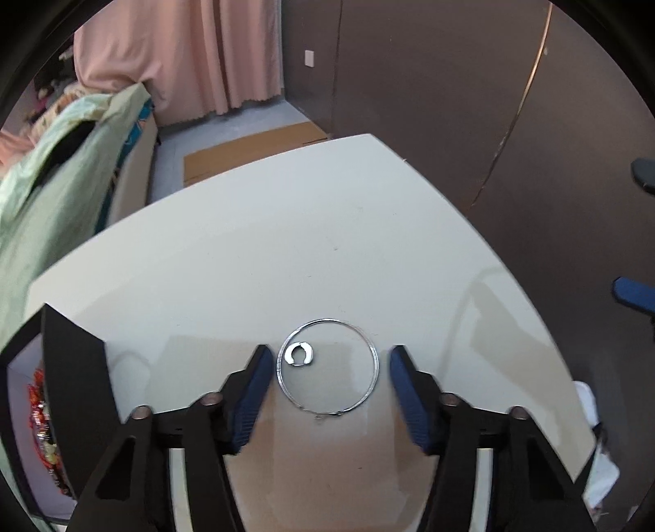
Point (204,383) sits 11.2 cm from the camera.
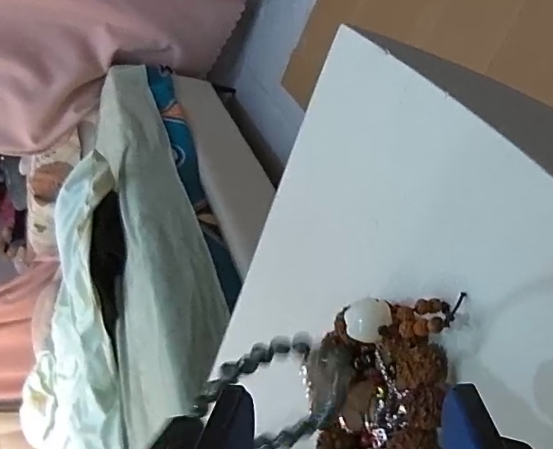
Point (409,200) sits 21.6 cm from the camera.
